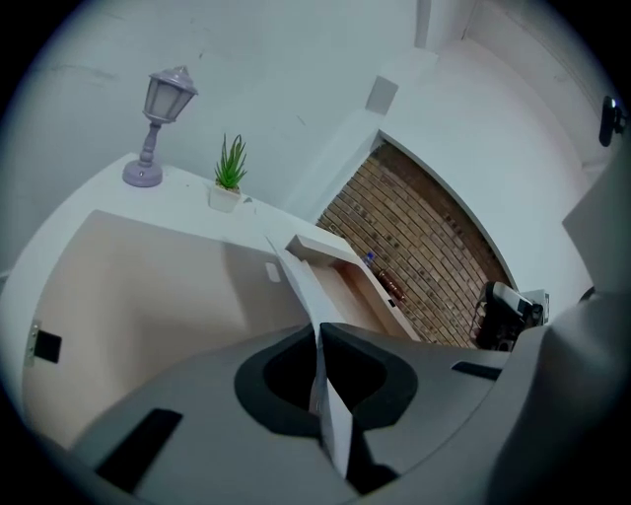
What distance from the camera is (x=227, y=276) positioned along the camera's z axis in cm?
16.1

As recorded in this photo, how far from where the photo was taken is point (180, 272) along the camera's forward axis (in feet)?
0.401

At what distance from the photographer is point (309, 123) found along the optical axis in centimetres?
55.3

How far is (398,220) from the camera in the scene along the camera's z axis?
93.7cm

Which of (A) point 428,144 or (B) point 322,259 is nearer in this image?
(B) point 322,259

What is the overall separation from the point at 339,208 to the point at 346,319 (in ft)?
3.070

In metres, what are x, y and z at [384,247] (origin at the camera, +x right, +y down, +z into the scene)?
(0.483, -0.030, 1.006)

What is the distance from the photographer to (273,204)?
0.833 meters

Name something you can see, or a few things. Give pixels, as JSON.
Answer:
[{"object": "paper", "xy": [301, 285]}]

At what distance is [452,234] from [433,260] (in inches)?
9.04

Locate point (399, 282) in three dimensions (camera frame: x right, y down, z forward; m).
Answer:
(0.618, 0.232, 1.006)

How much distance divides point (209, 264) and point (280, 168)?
65.4cm

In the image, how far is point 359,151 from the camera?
80.9 cm

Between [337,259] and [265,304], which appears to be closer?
[265,304]

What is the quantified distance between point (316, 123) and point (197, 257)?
0.766 m

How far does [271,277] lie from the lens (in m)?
0.211

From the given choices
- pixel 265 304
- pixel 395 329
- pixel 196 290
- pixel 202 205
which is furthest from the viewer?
pixel 395 329

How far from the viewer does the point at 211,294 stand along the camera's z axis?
0.132 m
